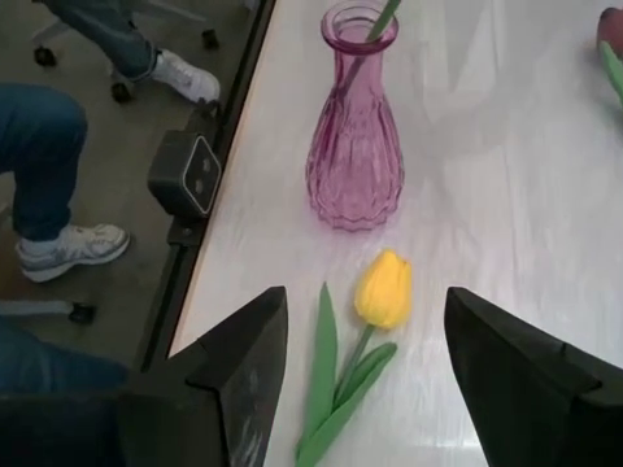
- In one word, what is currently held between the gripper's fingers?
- Nothing
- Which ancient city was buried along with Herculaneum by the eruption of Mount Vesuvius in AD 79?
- The city of Pompeii was buried by that eruption.
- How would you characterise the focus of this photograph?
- Slightly soft overall
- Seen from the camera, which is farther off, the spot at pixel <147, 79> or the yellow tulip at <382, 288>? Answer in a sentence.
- The spot at pixel <147, 79> is further.
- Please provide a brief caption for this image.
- Yellow tulip and pink vase on a white table
